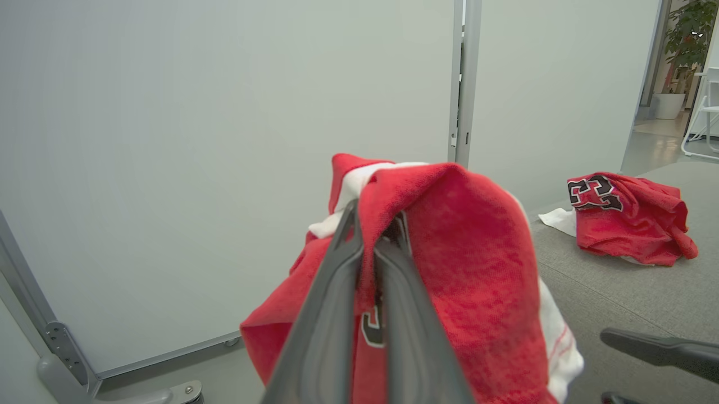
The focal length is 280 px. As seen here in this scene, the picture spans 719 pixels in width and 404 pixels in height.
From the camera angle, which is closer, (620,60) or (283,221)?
(283,221)

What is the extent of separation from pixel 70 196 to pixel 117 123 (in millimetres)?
180

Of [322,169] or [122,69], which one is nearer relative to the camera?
[122,69]

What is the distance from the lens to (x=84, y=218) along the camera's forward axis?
53.6 cm

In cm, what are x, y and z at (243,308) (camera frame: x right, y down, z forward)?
(-32.2, 27.1, 74.7)

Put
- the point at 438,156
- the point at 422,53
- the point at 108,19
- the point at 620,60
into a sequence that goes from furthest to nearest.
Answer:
the point at 620,60 > the point at 438,156 > the point at 422,53 > the point at 108,19

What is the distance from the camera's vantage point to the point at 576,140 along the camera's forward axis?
104.5 centimetres

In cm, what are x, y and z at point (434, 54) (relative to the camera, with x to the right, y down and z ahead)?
(19.2, -40.6, 69.5)

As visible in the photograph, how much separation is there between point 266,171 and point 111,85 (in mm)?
317

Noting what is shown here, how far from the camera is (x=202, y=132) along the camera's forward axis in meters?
0.561

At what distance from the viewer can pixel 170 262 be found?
2.078ft

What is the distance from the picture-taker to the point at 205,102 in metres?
0.541

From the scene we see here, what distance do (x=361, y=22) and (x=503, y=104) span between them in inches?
20.51

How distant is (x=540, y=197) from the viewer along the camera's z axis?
107.3 cm

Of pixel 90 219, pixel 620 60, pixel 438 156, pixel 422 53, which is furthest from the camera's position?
pixel 620 60

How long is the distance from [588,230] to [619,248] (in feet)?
0.184

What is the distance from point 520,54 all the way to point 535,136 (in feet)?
0.932

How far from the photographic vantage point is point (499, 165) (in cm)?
92.9

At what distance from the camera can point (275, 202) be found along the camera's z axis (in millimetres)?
680

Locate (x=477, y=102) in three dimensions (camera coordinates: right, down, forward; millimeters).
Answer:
(353, -326, 810)

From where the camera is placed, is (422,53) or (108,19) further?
(422,53)

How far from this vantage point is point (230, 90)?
0.549 m

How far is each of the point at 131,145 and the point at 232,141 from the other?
188mm
